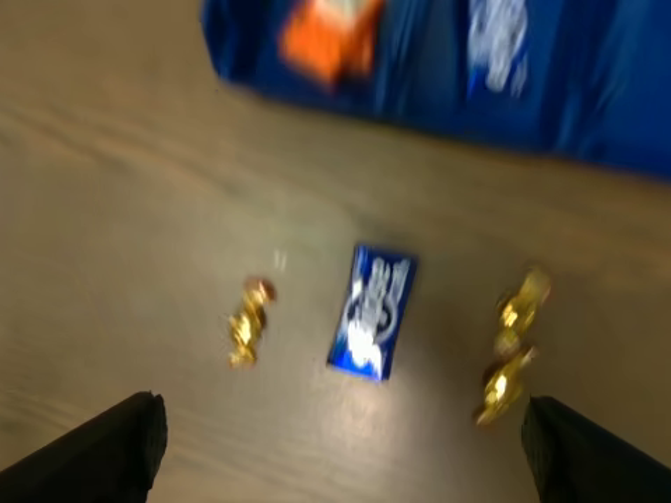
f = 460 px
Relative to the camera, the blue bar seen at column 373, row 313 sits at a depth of 26cm.
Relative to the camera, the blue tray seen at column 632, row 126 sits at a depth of 27cm.
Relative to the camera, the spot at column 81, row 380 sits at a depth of 30cm.
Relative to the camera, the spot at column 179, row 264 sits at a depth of 30cm.
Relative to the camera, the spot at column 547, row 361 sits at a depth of 28cm.
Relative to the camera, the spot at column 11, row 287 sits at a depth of 31cm.
